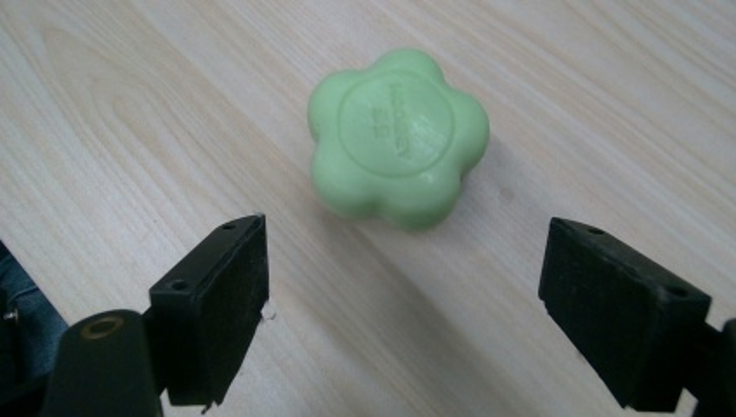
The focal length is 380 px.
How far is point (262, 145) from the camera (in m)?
0.16
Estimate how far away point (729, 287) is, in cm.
14.7
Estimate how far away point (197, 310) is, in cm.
6.2
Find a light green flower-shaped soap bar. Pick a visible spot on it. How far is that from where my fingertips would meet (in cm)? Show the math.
Where the fingertips would meet: at (397, 230), depth ≈ 11.2 cm
Light green flower-shaped soap bar: at (400, 127), depth ≈ 12.5 cm
Forward = object depth - fingertip depth = 12.5 - 11.2 = 1.3 cm
Right of the fingertips ≈ 0.2 cm
Down from the fingertips ≈ -3.3 cm
Distance = sqrt(forward^2 + right^2 + down^2) = sqrt(1.3^2 + 0.2^2 + (-3.3)^2) = 3.6 cm
